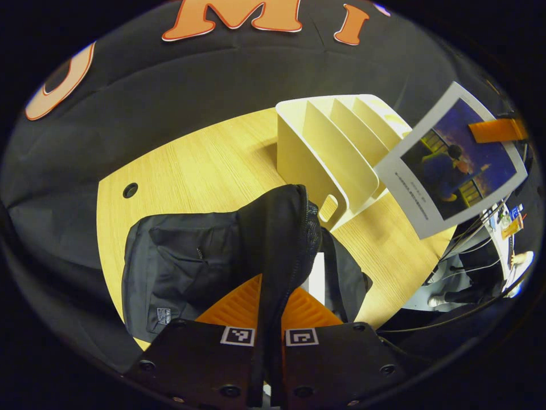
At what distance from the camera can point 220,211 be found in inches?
14.09

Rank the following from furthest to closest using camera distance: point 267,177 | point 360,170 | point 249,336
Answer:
point 267,177 → point 360,170 → point 249,336

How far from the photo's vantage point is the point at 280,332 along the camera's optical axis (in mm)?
69

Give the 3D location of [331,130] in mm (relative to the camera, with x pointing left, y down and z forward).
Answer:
(-111, -158, 304)

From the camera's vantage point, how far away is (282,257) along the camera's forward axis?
0.117 metres

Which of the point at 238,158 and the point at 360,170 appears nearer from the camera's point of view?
the point at 360,170

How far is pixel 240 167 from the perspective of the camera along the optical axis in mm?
415

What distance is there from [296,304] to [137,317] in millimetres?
291

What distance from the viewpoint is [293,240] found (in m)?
0.119

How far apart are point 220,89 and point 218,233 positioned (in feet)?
1.346

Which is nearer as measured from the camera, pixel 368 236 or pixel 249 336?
pixel 249 336

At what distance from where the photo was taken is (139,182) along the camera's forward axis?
38.0cm

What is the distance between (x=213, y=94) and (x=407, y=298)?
745 mm

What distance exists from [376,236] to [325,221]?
13.7 cm

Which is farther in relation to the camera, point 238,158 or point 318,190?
point 238,158

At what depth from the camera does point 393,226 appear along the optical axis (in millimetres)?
371

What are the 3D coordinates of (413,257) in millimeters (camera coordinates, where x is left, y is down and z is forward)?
(-342, 142, 330)

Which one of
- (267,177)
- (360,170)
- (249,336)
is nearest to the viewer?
(249,336)

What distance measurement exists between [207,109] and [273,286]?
1.671 feet

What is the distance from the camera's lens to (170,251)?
10.91 inches

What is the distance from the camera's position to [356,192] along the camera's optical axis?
339 millimetres

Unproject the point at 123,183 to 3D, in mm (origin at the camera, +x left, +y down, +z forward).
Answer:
(409, -70, 375)
